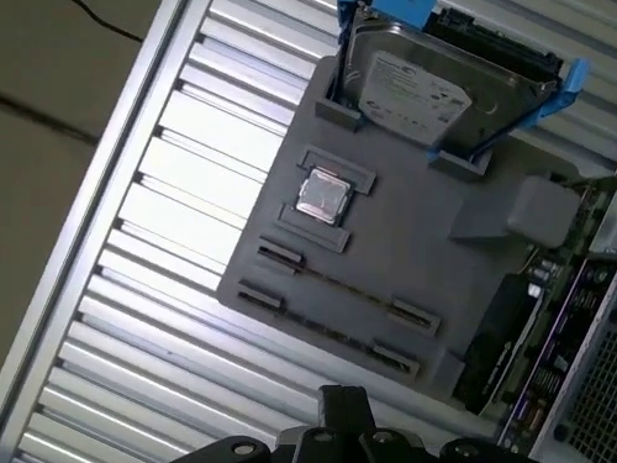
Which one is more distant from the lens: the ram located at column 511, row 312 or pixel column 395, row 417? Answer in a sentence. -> In terms of distance to the camera, between the ram located at column 511, row 312 and pixel column 395, row 417 the larger belongs to pixel column 395, row 417.
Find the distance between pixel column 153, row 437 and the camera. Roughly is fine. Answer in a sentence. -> The range from the camera to pixel column 153, row 437 is 38 cm.
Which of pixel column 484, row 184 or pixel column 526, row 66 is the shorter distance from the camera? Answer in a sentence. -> From the camera's viewpoint, the closer of pixel column 484, row 184 and pixel column 526, row 66 is pixel column 526, row 66.
